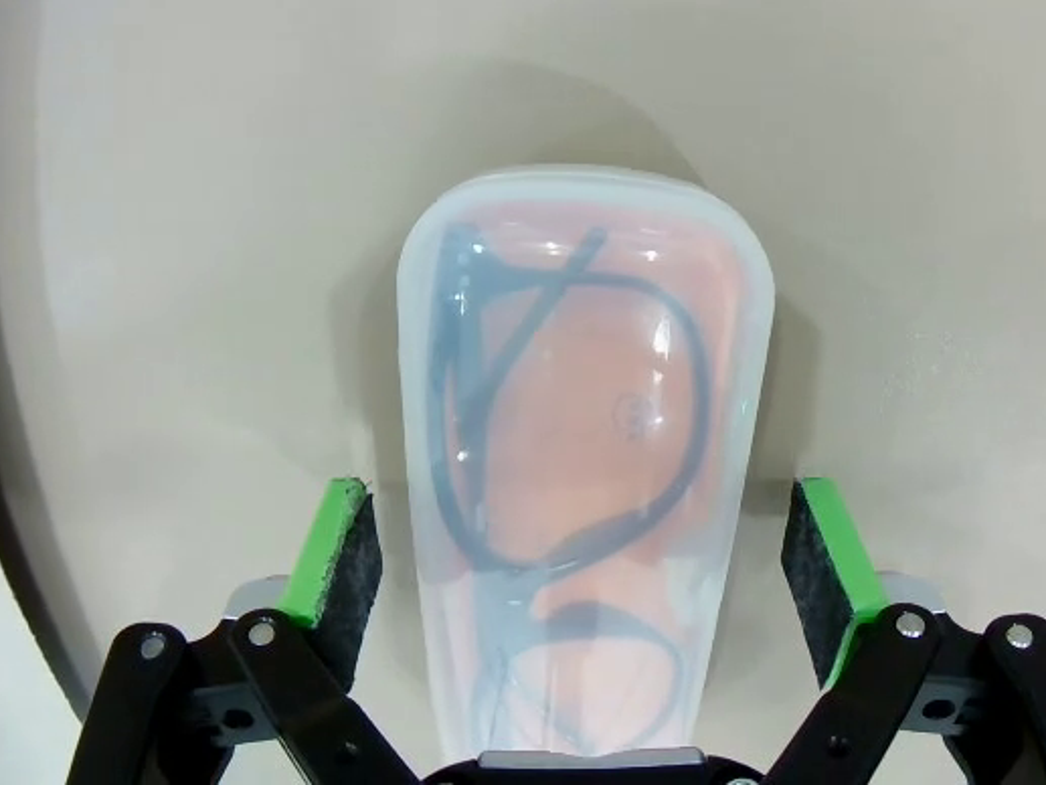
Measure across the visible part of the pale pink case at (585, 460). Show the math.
Actual span ≈ 6.8 cm
Endpoints: (407, 463), (749, 458)
Span in pixels = √((749 - 407)² + (463 - 458)²) = 342 px
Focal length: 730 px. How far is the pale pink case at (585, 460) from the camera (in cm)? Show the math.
Depth = focal length × actual span / span in pixels = 730 × 6.8 / 342 = 14.5 cm
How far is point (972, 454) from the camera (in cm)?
15.5
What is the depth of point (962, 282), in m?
0.14
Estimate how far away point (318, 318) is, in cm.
14.1
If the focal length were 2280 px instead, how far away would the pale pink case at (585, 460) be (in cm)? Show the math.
Depth = focal length × actual span / span in pixels = 2280 × 6.8 / 342 = 45.3 cm
